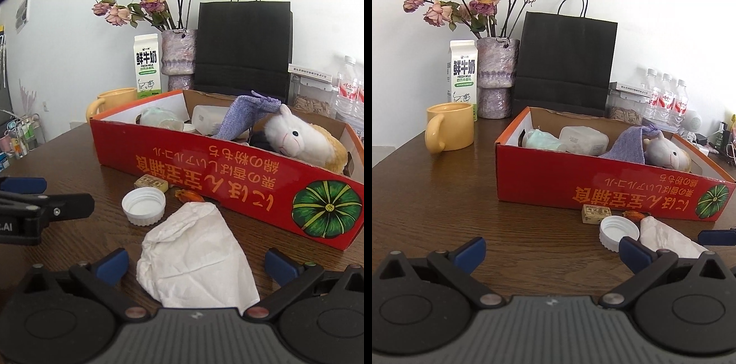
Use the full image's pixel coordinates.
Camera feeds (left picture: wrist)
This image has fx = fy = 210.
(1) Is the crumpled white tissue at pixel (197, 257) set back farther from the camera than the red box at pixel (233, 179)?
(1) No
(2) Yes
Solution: 1
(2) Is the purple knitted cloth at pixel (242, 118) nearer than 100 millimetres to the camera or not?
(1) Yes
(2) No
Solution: 2
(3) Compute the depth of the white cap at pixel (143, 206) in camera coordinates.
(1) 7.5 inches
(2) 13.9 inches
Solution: 1
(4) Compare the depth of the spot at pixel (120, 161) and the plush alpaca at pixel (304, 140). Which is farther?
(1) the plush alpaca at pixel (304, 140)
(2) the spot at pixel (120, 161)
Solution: 2
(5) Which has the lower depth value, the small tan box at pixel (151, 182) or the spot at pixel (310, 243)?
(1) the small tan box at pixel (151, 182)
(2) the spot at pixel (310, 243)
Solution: 2
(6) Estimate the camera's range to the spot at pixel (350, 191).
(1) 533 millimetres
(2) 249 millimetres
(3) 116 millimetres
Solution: 3
